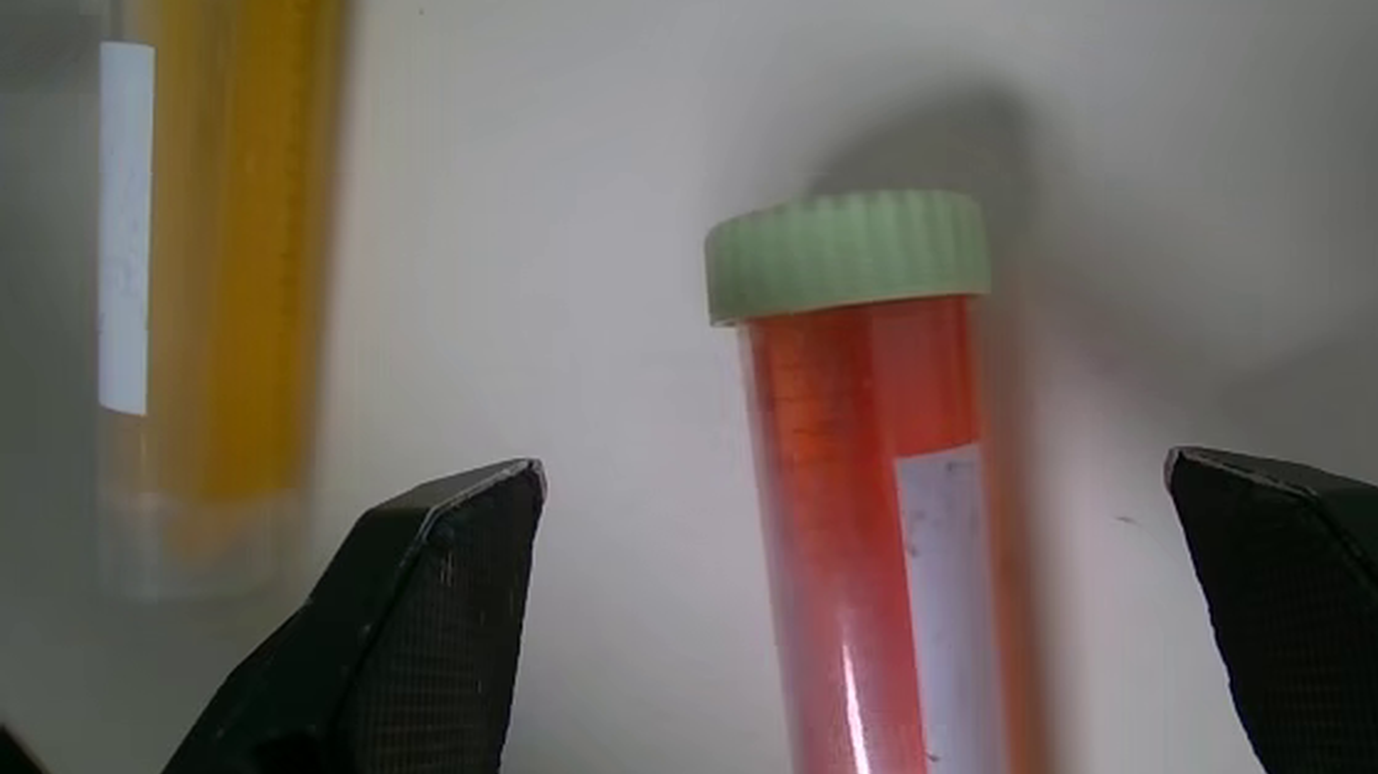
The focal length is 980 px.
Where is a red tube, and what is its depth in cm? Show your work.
Position in the image: (878, 573)
Edges: (767, 555), (993, 537)
Span in the image = sqrt((993 - 767)**2 + (555 - 537)**2) = 227 px
Real span ~ 2.8 cm
Distance = focal length * real span / span in the image = 980 * 2.8 / 227 = 12.1 cm
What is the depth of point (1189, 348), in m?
0.121
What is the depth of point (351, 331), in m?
0.168
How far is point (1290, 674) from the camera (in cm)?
8.1
